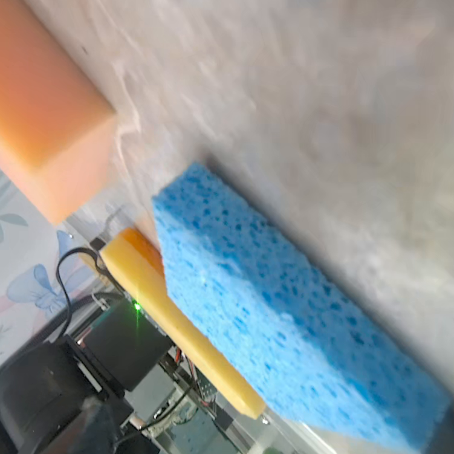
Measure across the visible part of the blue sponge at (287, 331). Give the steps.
Physical size: about 7.4 cm
Edge pixels: (153, 203), (411, 450)
Size in pixels = sqrt((411 - 153)^2 + (450 - 203)^2) = 357 px
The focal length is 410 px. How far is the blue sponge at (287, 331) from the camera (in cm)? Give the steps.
Depth = focal length * physical size / size in pixels = 410 * 7.4 / 357 = 8.5 cm
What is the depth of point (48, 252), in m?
0.631
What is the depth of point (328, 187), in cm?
7.0
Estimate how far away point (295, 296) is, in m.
0.089
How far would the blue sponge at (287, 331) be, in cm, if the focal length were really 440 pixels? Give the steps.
Depth = focal length * physical size / size in pixels = 440 * 7.4 / 357 = 9.1 cm
